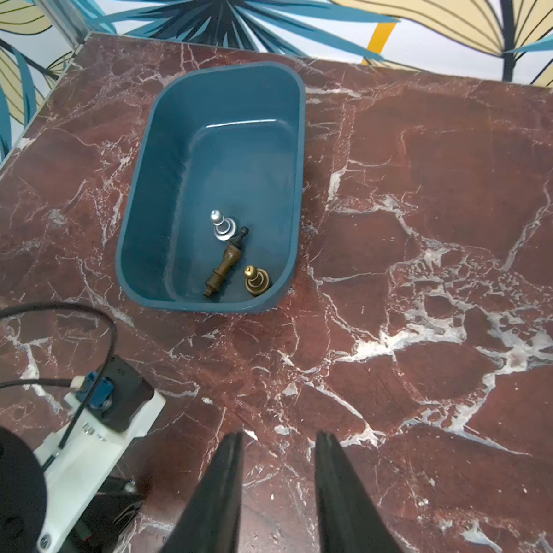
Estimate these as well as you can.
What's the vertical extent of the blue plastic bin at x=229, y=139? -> roughly 6.2 cm
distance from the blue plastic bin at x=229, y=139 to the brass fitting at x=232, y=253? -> roughly 14.7 cm
